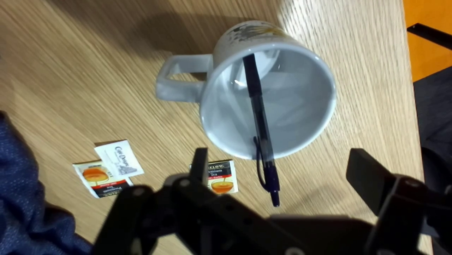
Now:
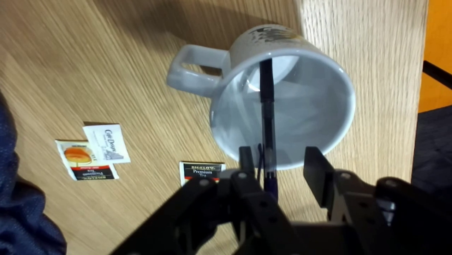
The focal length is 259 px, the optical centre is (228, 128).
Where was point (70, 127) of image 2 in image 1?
[83, 150]
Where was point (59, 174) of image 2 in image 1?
[82, 195]
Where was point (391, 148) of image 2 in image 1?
[393, 118]
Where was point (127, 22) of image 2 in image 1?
[114, 45]
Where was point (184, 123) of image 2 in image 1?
[186, 128]
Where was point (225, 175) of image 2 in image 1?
on the gripper
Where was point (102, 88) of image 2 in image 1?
[104, 109]
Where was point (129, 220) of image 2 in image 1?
hidden
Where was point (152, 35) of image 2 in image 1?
[139, 52]
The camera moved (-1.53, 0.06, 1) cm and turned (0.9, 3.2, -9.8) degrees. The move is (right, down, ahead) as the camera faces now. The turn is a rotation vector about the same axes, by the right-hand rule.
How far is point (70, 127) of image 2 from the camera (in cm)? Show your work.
In image 1: (83, 150)
Lens distortion: small
Without the rotation = (83, 150) rotated by (-0.9, -3.2, 9.8) degrees = (61, 128)
Shift in x = 61 - 70 = -9 px, too small to triangulate
Depth by eye ≈ 27.6 cm
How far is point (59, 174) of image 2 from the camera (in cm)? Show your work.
In image 1: (82, 195)
Lens distortion: small
Without the rotation = (82, 195) rotated by (-0.9, -3.2, 9.8) degrees = (52, 174)
Shift in x = 52 - 59 = -7 px, too small to triangulate
Depth by eye ≈ 32.1 cm
